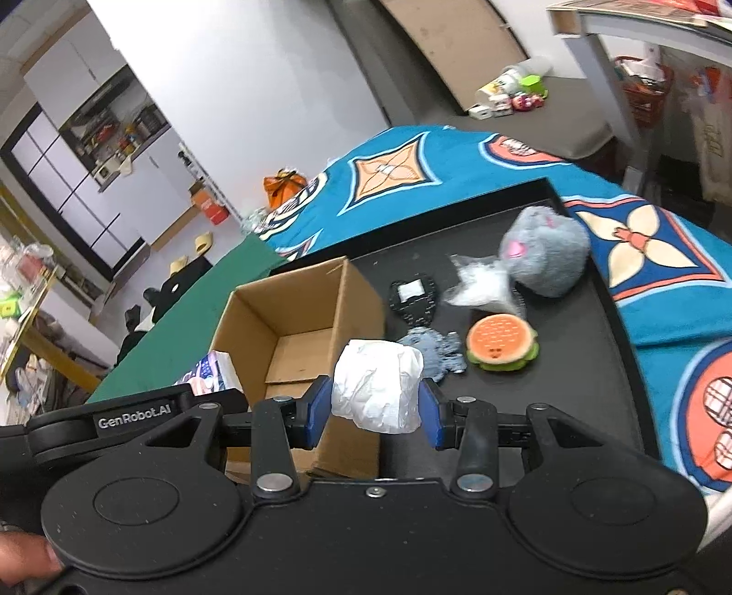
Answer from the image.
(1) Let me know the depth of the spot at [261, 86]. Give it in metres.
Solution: 1.26
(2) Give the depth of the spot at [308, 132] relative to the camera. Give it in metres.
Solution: 1.49
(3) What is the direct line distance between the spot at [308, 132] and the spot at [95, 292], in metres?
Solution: 2.66
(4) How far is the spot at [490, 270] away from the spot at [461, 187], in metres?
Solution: 0.22
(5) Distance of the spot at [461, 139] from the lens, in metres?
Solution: 0.55
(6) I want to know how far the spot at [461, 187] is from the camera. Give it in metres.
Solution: 0.48
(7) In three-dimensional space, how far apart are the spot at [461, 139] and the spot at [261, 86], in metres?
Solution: 1.19
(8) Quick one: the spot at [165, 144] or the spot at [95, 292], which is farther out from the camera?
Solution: spot at [95, 292]
